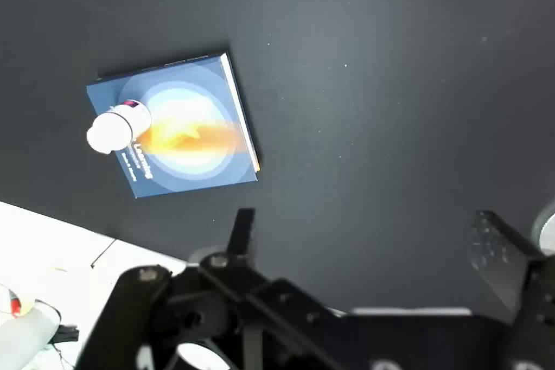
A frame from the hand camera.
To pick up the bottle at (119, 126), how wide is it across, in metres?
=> About 0.057 m.
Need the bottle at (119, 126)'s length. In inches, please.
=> It comes to about 4.1 in.
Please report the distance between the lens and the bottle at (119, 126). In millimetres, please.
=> The bottle at (119, 126) sits about 573 mm away.
